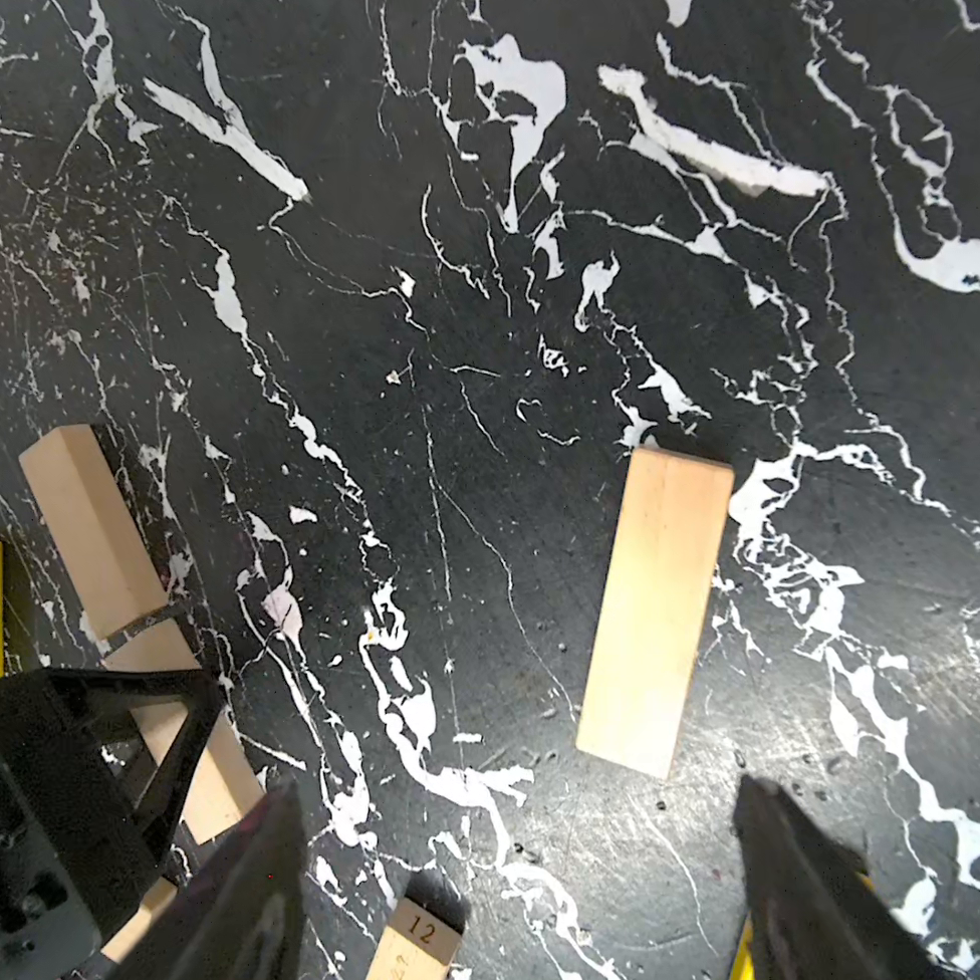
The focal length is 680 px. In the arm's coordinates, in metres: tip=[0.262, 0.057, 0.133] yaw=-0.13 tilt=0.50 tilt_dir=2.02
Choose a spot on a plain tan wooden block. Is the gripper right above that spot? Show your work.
Plain tan wooden block: at (673, 513)
Spot straight below the gripper: (638, 595)
Gap right in the picture ~ 0.009 m
Gap up in the picture ~ 0.023 m
Picture right, in the arm's axes = (cos(yaw), sin(yaw)) = (cos(-0.13), sin(-0.13)) = (0.992, -0.130)
Picture up, in the arm's axes = (-sin(yaw), cos(yaw)) = (0.130, 0.992)
Move = gap right * picture right + gap up * picture up = 0.009 * (0.992, -0.130) + 0.023 * (0.130, 0.992) = (0.012, 0.022) m
New position = tip + move = (0.262, 0.057) + (0.012, 0.022) = (0.274, 0.079) m
Distance to move = sqrt(0.012**2 + 0.022**2) = 0.025 m
Lined up (within 0.02 m)? 0.025 >= 0.02, so no
